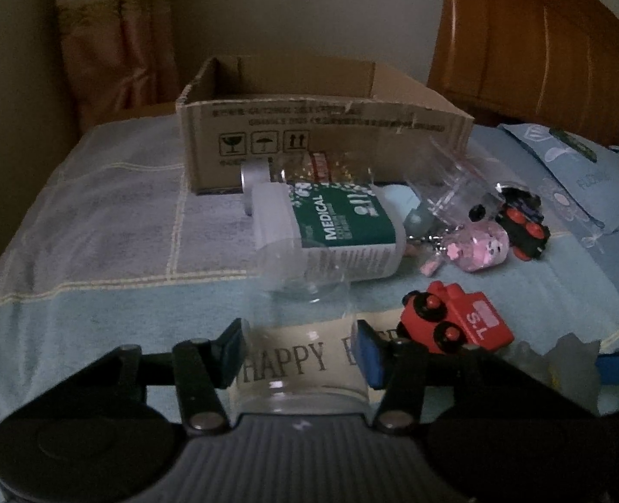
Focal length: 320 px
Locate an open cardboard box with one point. (327, 132)
